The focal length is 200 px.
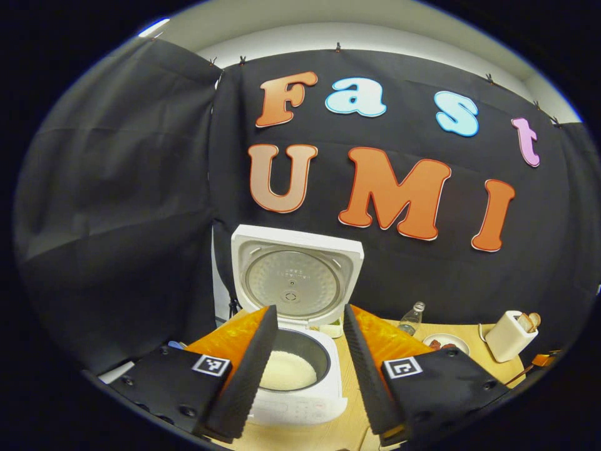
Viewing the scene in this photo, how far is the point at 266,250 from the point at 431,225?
0.54 m

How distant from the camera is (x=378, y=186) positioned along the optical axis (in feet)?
2.02

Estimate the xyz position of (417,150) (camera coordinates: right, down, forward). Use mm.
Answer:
(384, -284, 535)

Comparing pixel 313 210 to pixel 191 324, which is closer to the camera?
pixel 313 210

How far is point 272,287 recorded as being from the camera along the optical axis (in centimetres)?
38.8

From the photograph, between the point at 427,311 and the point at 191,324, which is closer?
the point at 427,311

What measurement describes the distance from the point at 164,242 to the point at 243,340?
79.3 centimetres

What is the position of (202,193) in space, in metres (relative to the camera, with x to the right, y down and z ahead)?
(-0.478, -0.175, 0.881)

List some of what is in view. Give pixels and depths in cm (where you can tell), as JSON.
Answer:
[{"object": "white rice cooker", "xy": [310, 401]}, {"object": "bottle", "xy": [412, 317], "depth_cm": 42.1}]

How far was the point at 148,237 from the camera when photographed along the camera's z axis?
60.2 cm

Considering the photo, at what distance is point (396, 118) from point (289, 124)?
0.41 metres

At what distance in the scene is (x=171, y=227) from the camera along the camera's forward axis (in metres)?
0.71

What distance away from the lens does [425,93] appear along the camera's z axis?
1.525 feet

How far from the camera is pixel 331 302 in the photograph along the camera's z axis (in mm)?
383

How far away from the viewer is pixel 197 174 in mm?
830

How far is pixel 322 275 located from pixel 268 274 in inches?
4.06

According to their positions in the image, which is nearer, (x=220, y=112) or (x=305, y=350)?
(x=305, y=350)

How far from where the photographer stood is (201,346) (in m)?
0.08
